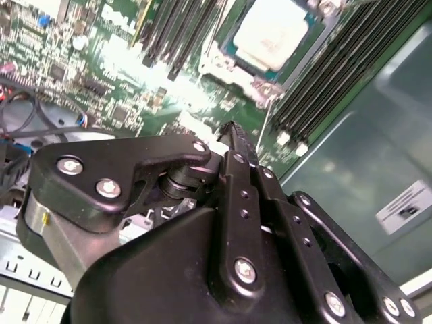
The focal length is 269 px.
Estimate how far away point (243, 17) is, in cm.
19.0
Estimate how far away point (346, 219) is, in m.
0.176
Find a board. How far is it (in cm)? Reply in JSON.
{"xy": [179, 101], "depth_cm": 23.2}
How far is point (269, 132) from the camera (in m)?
0.243
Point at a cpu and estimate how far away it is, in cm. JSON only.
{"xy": [273, 34], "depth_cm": 19.4}
